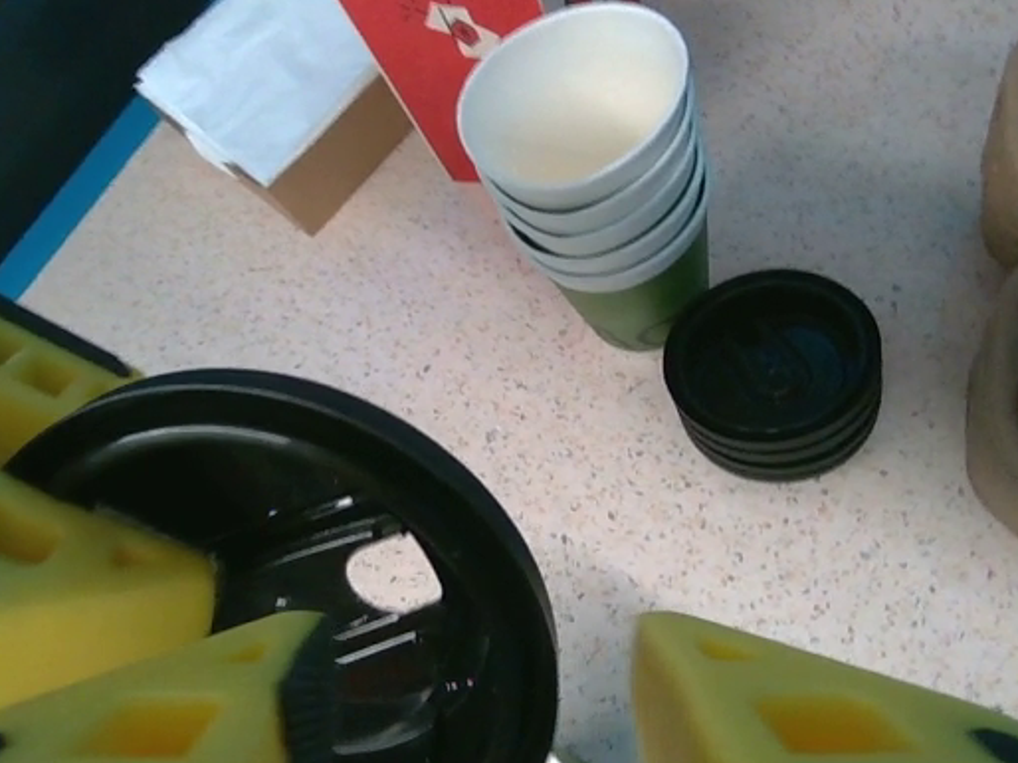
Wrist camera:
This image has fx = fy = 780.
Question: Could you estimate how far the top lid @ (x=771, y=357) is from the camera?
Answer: The top lid @ (x=771, y=357) has a depth from the camera of 13.8 inches.

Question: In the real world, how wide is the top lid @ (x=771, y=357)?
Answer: To grasp the top lid @ (x=771, y=357), the gripper must open about 3.5 inches.

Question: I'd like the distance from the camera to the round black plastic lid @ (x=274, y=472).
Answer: The camera sees the round black plastic lid @ (x=274, y=472) at a depth of 4.3 inches.

